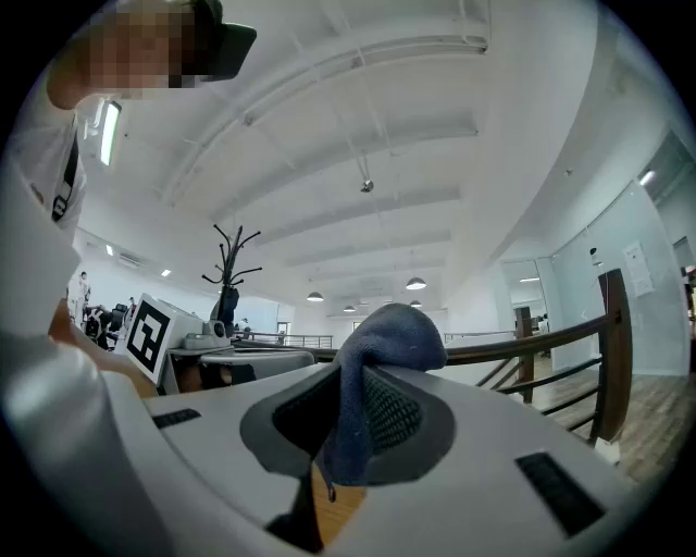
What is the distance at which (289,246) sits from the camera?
16.943ft

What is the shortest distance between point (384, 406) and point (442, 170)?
4119mm

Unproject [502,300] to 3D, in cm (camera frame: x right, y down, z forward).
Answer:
(334.4, 43.3, 285.9)

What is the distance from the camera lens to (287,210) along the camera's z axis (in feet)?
12.597

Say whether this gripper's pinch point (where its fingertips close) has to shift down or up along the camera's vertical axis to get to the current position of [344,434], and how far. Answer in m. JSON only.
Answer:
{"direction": "down", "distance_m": 0.055}

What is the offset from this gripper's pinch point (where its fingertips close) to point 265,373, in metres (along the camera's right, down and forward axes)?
(-0.061, 0.021, 0.006)

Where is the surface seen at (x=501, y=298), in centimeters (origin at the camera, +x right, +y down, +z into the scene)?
(333.1, 38.6, 288.3)

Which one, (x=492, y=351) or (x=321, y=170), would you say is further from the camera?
(x=321, y=170)

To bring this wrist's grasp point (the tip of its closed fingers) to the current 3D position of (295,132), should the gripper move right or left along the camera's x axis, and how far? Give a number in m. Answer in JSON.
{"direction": "left", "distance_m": 0.926}

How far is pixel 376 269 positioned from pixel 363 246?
52.68 inches

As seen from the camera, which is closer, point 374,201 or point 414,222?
point 374,201

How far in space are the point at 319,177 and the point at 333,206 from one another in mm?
860

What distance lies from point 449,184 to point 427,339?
441.0cm

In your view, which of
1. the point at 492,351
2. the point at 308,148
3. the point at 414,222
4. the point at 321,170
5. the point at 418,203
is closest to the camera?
the point at 492,351

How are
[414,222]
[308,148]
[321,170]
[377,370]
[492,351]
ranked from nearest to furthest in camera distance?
[377,370]
[492,351]
[308,148]
[321,170]
[414,222]

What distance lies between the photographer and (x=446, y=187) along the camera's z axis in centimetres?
324.4

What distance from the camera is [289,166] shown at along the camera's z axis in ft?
8.922

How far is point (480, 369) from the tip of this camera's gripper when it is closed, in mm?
2840

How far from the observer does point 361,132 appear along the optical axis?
2222 mm

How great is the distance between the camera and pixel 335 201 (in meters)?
3.706

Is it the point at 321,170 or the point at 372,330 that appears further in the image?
the point at 321,170

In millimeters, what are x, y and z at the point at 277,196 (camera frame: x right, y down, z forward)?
(-1698, -1964, 3377)

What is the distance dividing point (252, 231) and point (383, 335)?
5409 mm

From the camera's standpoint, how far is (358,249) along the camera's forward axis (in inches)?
207.40

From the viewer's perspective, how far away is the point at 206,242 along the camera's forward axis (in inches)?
153.81

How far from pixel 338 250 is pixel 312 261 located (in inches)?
41.04

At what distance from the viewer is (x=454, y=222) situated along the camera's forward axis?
417.7 centimetres
